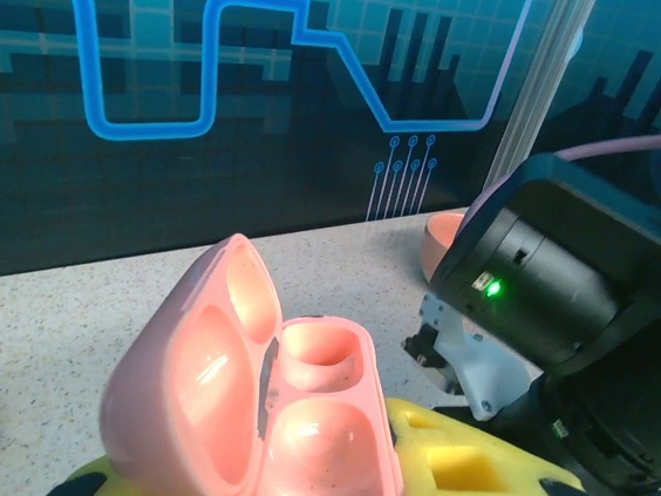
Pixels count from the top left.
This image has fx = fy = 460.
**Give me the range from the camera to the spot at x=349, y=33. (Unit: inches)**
21.6 in.

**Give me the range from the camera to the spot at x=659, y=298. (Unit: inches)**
6.0 in.

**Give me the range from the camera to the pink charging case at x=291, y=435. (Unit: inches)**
2.7 in.

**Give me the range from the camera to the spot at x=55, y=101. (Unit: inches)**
16.4 in.

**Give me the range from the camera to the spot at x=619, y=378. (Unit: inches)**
6.8 in.

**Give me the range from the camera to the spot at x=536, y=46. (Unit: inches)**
28.8 in.

